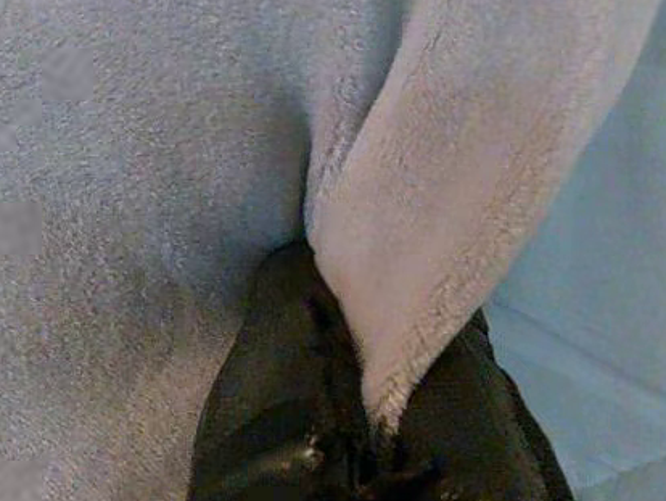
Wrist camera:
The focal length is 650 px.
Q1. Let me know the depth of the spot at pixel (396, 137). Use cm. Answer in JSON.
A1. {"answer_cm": 7.1}

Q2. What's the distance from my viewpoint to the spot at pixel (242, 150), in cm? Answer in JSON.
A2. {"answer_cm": 8.2}

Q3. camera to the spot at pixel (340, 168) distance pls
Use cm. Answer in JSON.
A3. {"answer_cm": 7.9}

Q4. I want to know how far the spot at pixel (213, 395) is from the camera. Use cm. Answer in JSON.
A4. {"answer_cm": 6.8}

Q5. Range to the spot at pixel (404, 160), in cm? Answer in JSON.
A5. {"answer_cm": 7.0}

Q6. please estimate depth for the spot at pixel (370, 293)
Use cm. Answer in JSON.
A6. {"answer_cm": 6.9}

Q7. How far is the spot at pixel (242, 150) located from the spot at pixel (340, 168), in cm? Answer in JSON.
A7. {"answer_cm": 1.3}

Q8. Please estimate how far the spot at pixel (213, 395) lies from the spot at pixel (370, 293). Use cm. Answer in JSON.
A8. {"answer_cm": 1.9}

